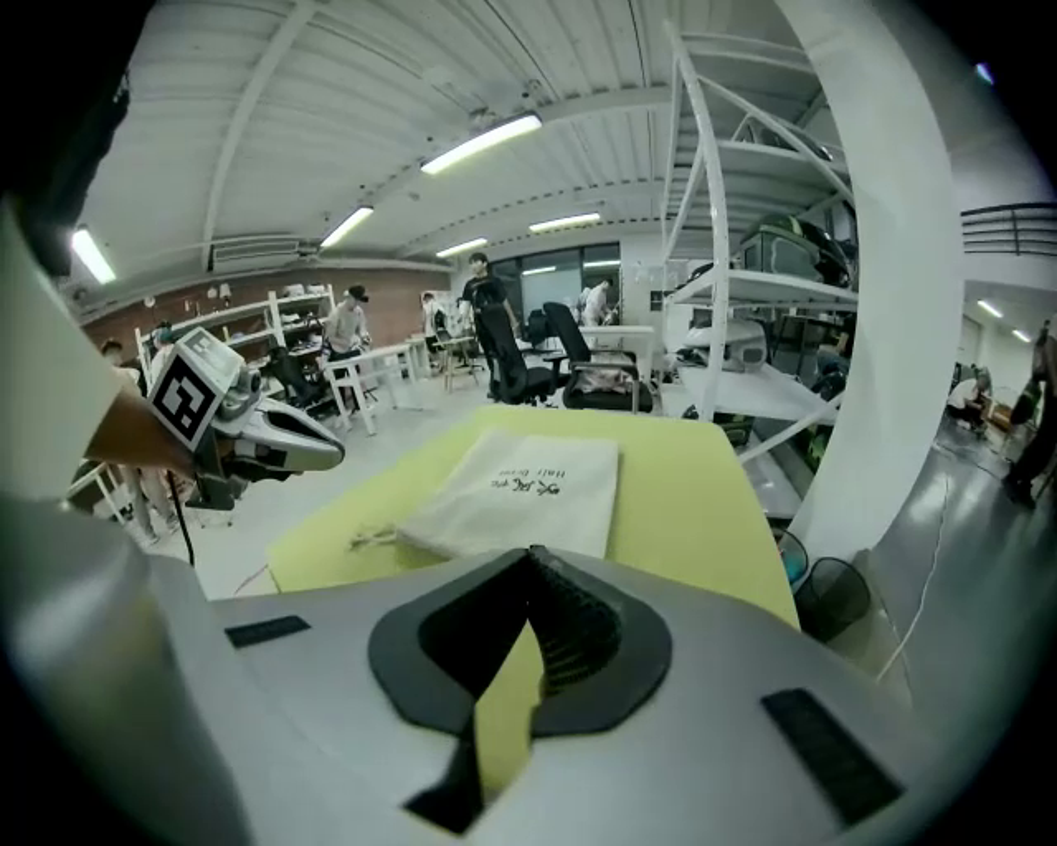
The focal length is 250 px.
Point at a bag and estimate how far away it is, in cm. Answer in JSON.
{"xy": [519, 488], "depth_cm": 34.6}
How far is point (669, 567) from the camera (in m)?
0.216
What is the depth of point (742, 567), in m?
0.191
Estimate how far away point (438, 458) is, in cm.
46.5
